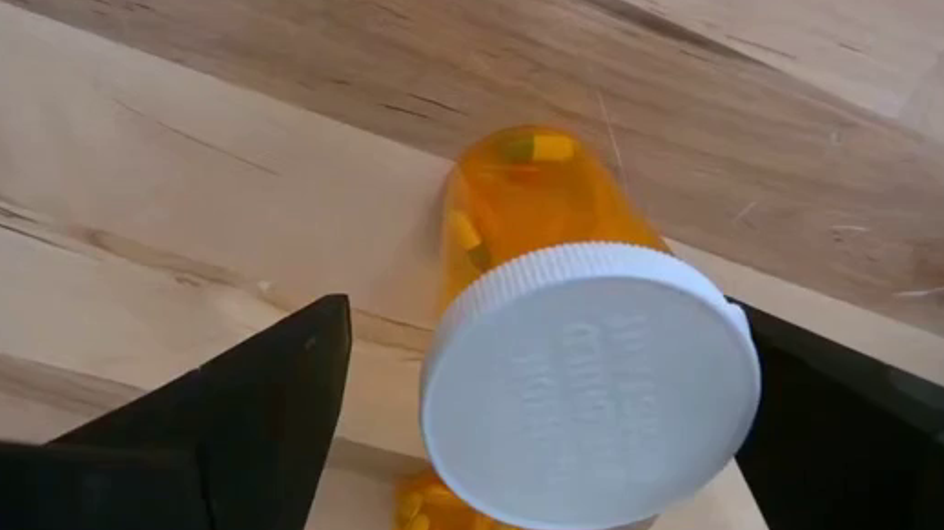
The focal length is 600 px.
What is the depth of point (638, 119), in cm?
12.9
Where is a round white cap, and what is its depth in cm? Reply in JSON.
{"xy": [589, 379], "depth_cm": 7.5}
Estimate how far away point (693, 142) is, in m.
0.132
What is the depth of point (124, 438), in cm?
5.8
